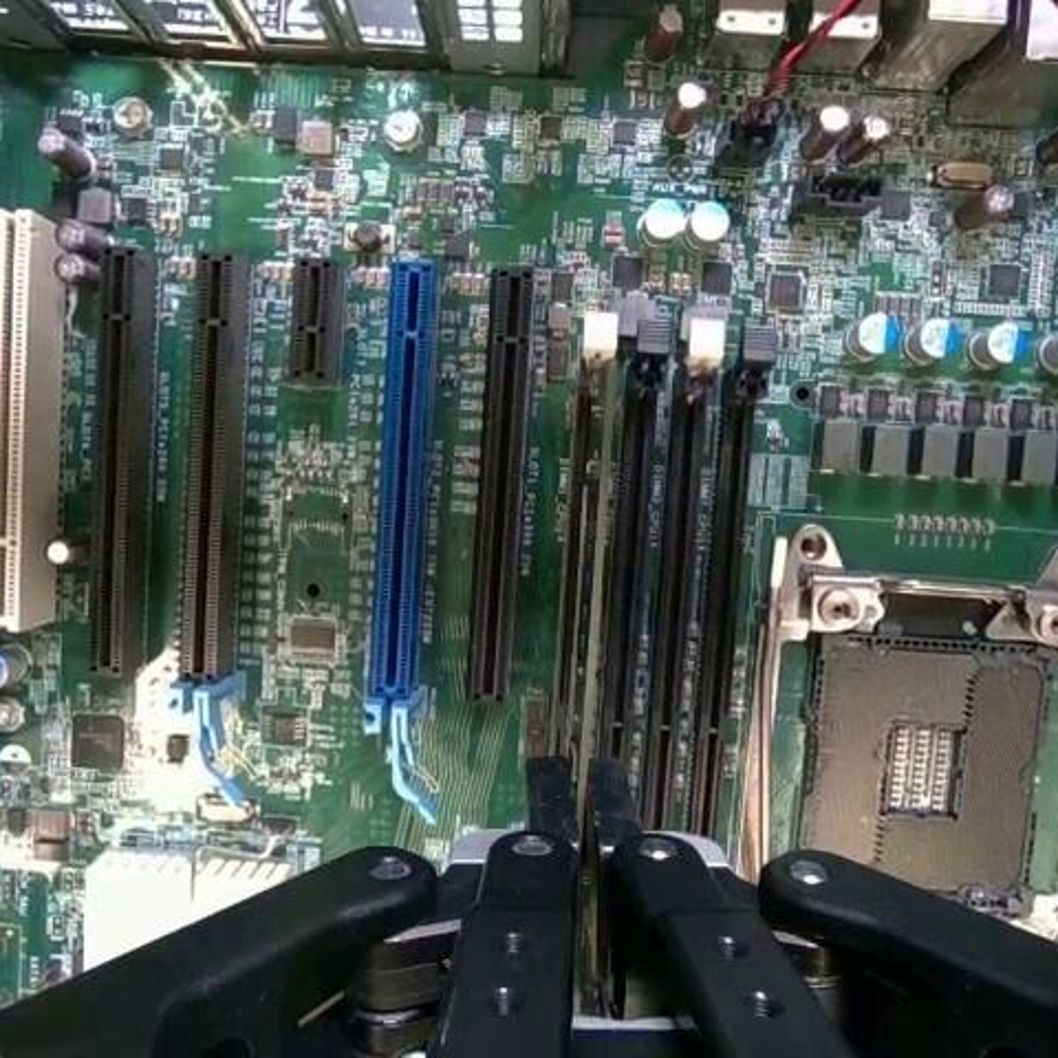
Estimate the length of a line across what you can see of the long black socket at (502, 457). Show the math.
Actual size ≈ 8.9 cm
Endpoints: (487, 700), (514, 269)
Apparent size = sqrt((514 - 487)^2 + (700 - 269)^2) = 432 px
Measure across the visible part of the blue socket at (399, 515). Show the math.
Actual size ≈ 10.6 cm
Endpoints: (398, 790), (401, 263)
Apparent size = sqrt((401 - 398)^2 + (790 - 263)^2) = 527 px
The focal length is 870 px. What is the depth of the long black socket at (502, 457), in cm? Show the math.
Depth = focal length * actual size / apparent size = 870 * 8.9 / 432 = 17.9 cm
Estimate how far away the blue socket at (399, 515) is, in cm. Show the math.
Depth = focal length * actual size / apparent size = 870 * 10.6 / 527 = 17.5 cm
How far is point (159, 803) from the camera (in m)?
0.192
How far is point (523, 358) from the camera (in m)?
0.178
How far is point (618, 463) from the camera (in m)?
0.183
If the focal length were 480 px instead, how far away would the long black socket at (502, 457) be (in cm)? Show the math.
Depth = focal length * actual size / apparent size = 480 * 8.9 / 432 = 9.9 cm
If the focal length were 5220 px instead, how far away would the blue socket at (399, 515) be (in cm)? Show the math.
Depth = focal length * actual size / apparent size = 5220 * 10.6 / 527 = 105.0 cm
